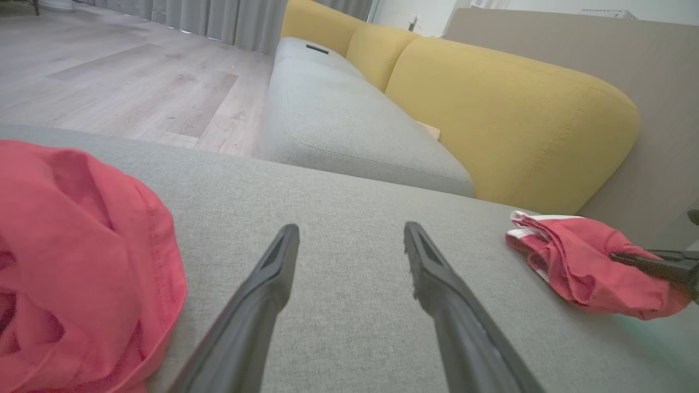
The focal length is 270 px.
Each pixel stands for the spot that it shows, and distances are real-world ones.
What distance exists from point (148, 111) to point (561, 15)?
171.8 centimetres

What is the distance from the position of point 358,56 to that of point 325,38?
0.592 m

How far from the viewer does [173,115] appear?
1184 millimetres

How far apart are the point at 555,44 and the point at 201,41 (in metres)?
3.097

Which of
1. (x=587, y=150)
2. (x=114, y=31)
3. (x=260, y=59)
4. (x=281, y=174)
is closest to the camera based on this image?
(x=281, y=174)

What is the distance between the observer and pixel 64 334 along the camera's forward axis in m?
0.108

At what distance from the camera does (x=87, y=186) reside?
0.141m

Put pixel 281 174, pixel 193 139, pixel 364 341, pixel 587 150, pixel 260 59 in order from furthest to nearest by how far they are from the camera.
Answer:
pixel 260 59
pixel 193 139
pixel 587 150
pixel 281 174
pixel 364 341

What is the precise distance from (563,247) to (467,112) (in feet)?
2.365

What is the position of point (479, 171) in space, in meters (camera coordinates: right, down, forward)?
(0.395, -0.113, 0.805)

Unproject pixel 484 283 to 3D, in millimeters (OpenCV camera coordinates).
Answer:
(145, 81, 284)

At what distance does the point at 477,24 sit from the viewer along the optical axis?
1384 millimetres

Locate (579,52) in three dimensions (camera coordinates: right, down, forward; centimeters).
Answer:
(78.8, -53.7, 87.2)

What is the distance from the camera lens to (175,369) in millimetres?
142

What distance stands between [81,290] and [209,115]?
4.684 feet

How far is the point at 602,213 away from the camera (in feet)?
2.470

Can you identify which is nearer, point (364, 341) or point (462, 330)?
point (462, 330)

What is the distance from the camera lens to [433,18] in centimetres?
178.8

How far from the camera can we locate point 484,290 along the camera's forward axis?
27.4 cm

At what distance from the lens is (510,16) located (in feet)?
3.861

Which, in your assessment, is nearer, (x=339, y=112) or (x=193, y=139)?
(x=339, y=112)

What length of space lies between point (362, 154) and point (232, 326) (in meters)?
0.576

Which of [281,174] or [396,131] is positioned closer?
[281,174]
